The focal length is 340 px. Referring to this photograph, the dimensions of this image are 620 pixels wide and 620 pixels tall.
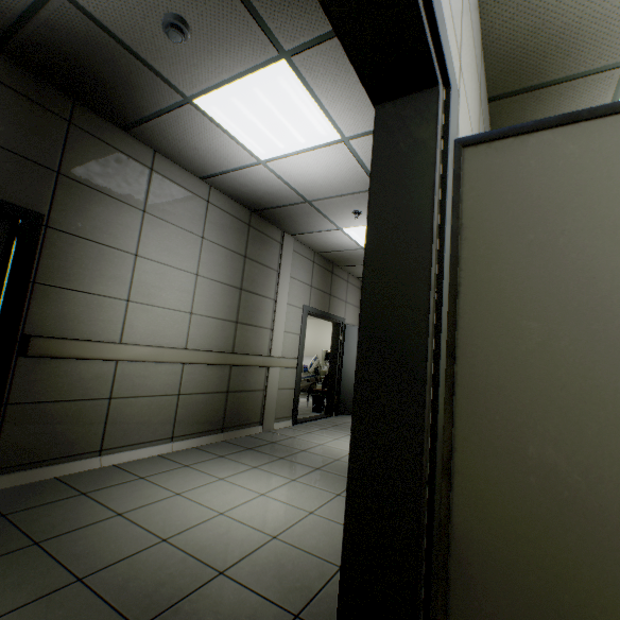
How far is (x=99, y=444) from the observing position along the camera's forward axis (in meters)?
3.26

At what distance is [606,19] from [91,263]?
412 cm

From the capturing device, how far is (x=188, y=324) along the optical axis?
4128mm

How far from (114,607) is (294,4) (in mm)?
3330

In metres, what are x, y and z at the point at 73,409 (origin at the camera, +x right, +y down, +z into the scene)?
(-2.14, 0.89, 3.06)

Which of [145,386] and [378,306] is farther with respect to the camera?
[145,386]

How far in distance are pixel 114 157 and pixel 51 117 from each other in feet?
1.81

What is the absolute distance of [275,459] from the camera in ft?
13.3

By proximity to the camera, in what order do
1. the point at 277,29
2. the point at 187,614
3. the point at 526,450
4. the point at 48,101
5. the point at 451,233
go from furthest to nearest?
the point at 48,101, the point at 277,29, the point at 187,614, the point at 451,233, the point at 526,450

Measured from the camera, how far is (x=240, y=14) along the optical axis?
2.09 metres

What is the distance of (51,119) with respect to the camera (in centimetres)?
286

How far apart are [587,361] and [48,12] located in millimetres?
3445

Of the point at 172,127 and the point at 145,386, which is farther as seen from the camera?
the point at 145,386

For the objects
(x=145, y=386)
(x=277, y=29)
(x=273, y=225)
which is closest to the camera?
(x=277, y=29)

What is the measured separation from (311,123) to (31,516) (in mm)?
3661

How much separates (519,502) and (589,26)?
8.69 feet

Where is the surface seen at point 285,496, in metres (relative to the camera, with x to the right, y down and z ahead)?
(-0.22, 1.64, 3.02)

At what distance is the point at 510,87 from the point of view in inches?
96.4

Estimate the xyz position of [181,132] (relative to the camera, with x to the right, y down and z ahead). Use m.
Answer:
(-1.27, -1.76, 3.31)

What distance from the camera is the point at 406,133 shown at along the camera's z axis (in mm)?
1032

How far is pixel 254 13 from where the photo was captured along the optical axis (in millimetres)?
2085

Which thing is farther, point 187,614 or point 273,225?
point 273,225

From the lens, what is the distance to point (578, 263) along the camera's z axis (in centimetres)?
88
